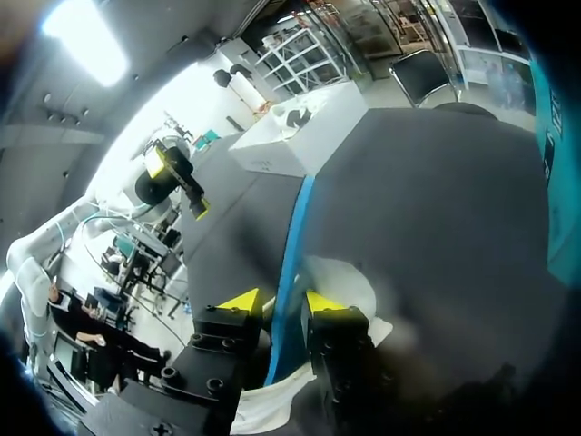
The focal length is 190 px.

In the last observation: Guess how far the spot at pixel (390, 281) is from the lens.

about 0.18 m

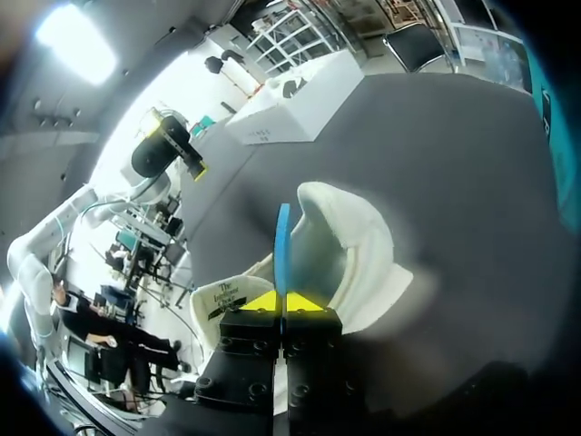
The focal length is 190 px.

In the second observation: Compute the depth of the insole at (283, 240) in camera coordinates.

about 0.11 m

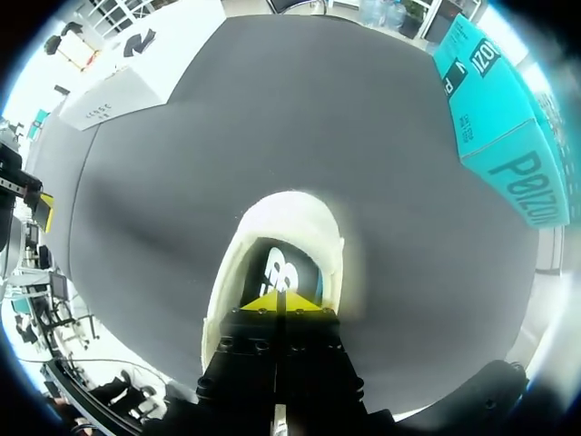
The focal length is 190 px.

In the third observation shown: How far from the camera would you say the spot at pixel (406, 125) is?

about 0.19 m

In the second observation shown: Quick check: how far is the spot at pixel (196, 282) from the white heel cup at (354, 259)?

about 0.40 m

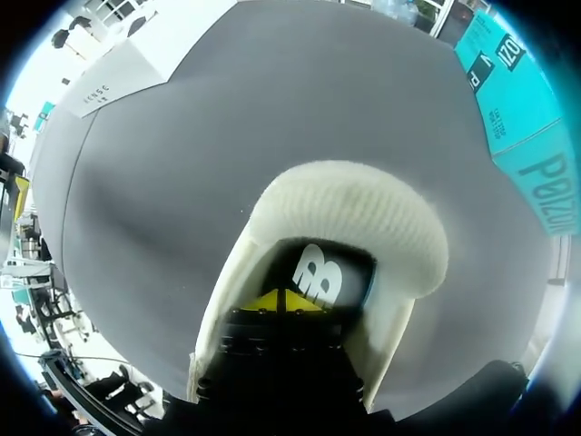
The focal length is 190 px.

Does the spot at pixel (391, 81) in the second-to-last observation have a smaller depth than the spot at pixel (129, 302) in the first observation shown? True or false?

true

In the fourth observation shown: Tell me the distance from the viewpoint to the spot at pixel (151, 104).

about 0.18 m

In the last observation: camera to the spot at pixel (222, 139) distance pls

about 0.16 m

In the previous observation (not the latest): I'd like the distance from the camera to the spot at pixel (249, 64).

about 0.21 m

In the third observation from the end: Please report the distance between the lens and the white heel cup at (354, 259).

about 0.10 m

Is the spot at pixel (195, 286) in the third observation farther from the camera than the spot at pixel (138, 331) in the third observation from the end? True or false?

false

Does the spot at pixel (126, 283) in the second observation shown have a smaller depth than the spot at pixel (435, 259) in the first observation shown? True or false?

false

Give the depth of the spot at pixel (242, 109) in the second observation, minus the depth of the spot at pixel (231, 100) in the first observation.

-3.36 m

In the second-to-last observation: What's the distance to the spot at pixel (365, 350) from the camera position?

about 0.17 m

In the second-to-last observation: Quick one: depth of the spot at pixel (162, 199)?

about 0.20 m

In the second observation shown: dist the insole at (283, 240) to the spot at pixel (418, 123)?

about 0.28 m

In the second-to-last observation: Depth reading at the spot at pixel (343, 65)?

about 0.20 m

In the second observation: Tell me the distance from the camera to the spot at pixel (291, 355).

about 0.06 m

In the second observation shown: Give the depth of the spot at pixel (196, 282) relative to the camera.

about 0.39 m

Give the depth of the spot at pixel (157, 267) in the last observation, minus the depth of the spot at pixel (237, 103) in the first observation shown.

-3.91 m

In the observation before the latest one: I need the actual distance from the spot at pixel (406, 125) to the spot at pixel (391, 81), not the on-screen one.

about 0.08 m

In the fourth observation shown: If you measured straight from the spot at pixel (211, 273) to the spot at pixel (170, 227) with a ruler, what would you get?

about 0.06 m

